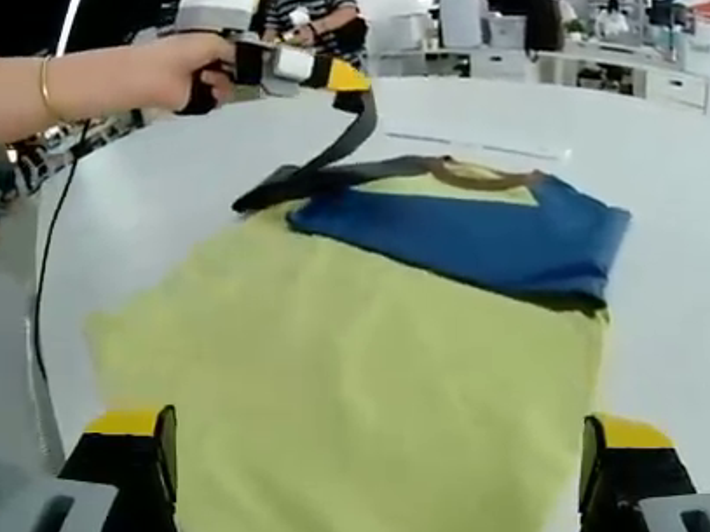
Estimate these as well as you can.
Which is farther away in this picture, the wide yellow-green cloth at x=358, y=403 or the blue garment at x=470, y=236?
the blue garment
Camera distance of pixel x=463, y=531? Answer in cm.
11.7 cm
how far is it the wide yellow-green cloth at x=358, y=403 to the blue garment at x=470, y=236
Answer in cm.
16.8 cm
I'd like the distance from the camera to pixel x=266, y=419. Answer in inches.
7.2 in
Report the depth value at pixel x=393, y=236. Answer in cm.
30.7 cm
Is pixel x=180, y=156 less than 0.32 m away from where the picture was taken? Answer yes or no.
no
